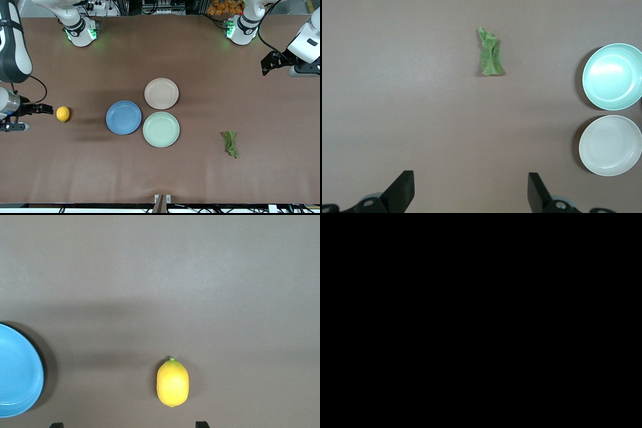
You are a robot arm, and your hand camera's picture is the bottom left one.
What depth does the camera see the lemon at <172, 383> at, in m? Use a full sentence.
Looking through the camera, the lemon at <172, 383> is about 0.383 meters away.
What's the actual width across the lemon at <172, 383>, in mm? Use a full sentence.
Edge to edge, the lemon at <172, 383> spans 57 millimeters.
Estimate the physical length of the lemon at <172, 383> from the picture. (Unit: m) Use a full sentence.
The object referred to as the lemon at <172, 383> is roughly 0.089 meters long.
